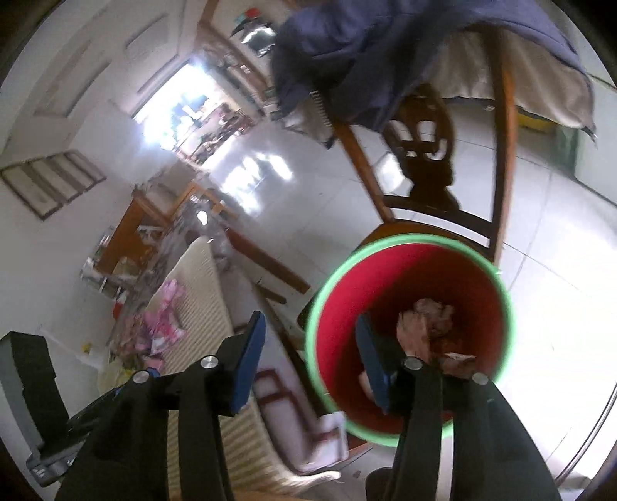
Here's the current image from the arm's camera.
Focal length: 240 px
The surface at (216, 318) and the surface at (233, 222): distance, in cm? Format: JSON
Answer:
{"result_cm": 214.5}
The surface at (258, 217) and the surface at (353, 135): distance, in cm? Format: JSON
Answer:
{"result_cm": 163.0}
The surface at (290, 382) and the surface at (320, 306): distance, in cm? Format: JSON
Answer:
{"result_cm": 11.5}
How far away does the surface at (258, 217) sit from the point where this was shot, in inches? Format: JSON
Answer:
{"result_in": 79.8}
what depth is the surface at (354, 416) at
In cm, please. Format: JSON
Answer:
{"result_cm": 20.7}
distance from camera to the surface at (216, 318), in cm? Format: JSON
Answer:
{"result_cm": 30.0}
